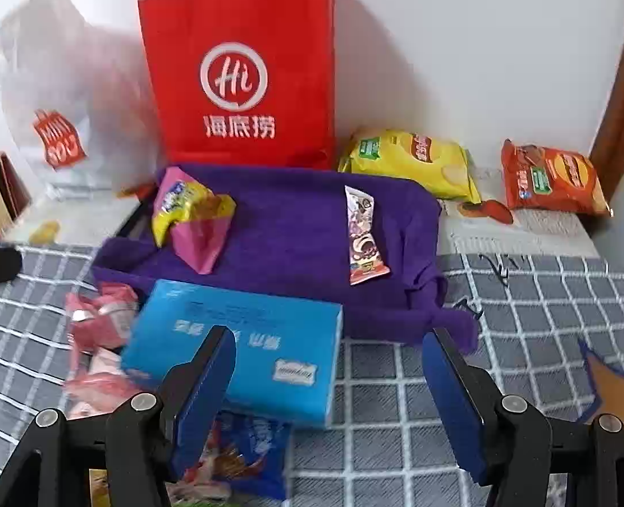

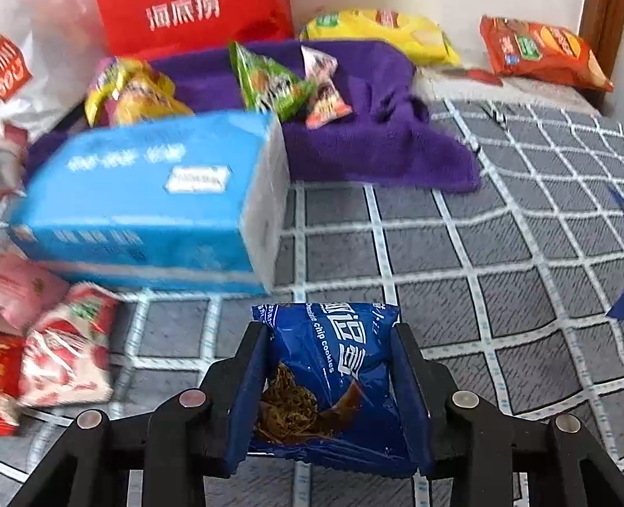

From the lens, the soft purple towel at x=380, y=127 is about 0.193 m away.
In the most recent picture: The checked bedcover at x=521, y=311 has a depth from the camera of 0.148 m.
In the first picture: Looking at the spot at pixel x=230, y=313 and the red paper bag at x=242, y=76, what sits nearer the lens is the spot at pixel x=230, y=313.
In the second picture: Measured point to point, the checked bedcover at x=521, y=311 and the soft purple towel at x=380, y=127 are 0.128 m apart.
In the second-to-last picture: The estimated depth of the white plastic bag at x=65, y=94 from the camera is 0.332 m.
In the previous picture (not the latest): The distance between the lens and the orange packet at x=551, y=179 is 0.420 m.
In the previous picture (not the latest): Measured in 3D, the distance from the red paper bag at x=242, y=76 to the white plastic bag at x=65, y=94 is 0.237 m.
